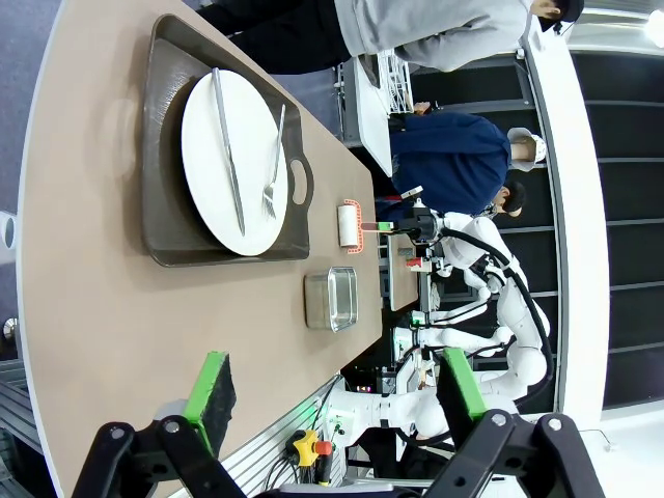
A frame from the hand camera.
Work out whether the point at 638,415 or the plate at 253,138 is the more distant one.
point at 638,415
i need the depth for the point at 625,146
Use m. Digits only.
3.221
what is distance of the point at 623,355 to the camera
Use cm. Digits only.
323.0
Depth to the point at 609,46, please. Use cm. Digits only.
309.7
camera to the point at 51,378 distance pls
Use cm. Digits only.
23.1
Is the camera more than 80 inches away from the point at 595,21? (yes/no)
Yes.
